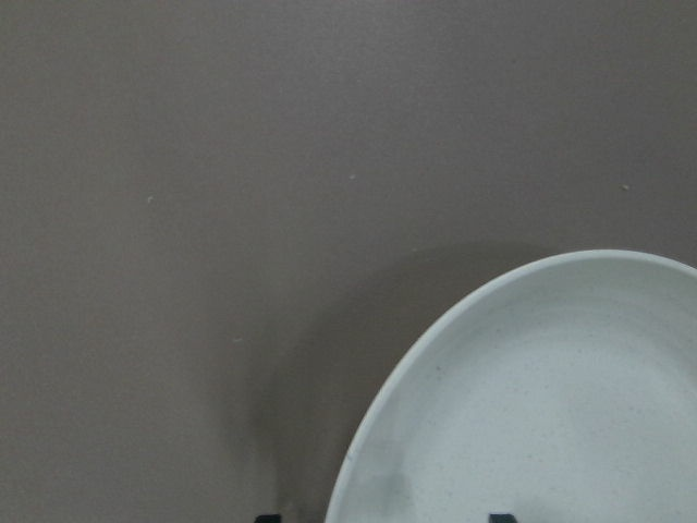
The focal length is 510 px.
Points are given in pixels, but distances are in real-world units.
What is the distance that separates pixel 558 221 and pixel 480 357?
0.210ft

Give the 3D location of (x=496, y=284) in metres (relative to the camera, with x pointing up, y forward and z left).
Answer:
(-0.006, 0.159, -0.046)

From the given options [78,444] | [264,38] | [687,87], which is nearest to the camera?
[78,444]

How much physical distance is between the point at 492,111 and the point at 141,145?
127mm

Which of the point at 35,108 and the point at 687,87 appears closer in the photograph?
the point at 35,108

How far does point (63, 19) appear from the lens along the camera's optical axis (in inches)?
6.35

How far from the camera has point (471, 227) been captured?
0.606ft

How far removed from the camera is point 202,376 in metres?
0.16

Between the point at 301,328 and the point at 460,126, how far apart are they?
0.10 m

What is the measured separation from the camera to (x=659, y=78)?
21.3cm

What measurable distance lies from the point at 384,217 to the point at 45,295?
0.360 feet

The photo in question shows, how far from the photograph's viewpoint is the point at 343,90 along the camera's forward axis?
18.0 centimetres

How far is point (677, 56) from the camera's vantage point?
217mm

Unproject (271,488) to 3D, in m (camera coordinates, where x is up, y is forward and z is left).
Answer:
(-0.070, 0.158, 0.024)

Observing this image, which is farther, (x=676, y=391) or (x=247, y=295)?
(x=676, y=391)

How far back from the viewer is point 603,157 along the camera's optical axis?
202 mm

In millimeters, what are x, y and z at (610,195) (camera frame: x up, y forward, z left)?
(27, 200, -103)

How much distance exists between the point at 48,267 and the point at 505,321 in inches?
5.71

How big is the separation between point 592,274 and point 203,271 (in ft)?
0.42

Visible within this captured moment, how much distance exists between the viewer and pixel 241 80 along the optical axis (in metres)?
0.17

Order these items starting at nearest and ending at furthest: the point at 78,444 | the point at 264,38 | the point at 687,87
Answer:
1. the point at 78,444
2. the point at 264,38
3. the point at 687,87

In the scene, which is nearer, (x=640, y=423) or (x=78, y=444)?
(x=78, y=444)

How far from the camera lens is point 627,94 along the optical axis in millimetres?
208
